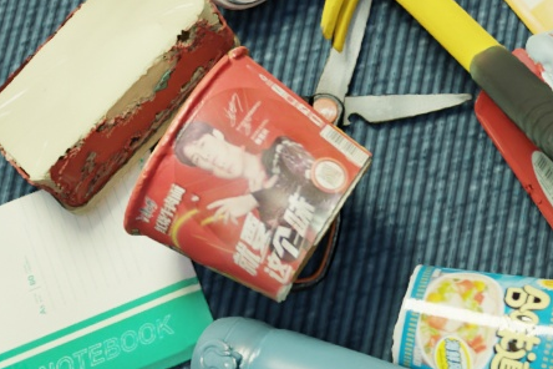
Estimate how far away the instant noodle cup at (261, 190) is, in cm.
71.0
